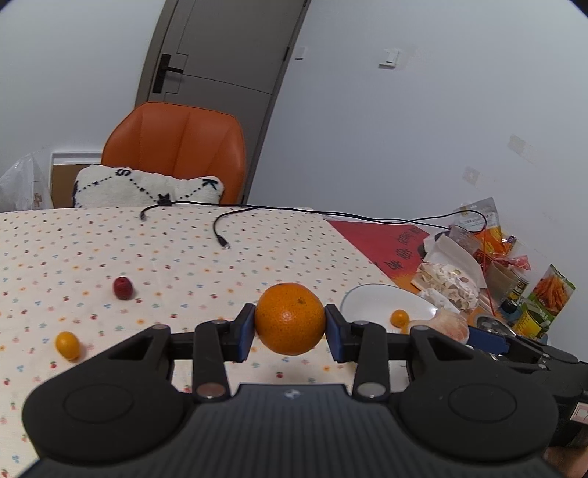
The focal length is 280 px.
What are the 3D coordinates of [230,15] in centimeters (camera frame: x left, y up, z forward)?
(36.4, 136.7, 116.2)

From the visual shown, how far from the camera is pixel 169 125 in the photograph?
2.528ft

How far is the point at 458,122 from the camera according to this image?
75.8 cm

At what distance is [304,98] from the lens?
4.671ft

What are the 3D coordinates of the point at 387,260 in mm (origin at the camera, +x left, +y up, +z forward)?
(-206, -33, 565)

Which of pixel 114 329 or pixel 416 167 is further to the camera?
pixel 416 167

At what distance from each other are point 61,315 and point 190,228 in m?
0.262

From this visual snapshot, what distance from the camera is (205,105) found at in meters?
1.441

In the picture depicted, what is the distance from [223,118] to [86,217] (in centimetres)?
60.9

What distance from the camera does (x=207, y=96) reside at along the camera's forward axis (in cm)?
141.8

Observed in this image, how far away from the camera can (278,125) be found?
64.46 inches

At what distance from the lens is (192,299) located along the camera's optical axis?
296 millimetres

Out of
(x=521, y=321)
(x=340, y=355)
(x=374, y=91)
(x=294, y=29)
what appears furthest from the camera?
(x=294, y=29)

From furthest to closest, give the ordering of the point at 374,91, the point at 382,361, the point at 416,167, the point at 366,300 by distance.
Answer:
the point at 374,91, the point at 416,167, the point at 366,300, the point at 382,361

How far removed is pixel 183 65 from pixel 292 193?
101.6cm

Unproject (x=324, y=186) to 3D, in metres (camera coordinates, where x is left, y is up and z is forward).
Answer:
(-0.160, 0.292, 1.329)

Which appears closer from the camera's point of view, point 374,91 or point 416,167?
point 416,167

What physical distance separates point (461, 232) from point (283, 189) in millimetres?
1214

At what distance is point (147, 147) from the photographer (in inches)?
29.70

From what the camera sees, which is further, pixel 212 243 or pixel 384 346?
pixel 212 243

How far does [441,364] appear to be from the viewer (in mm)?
65

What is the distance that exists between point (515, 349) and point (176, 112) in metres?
1.006

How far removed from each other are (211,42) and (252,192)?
1081mm
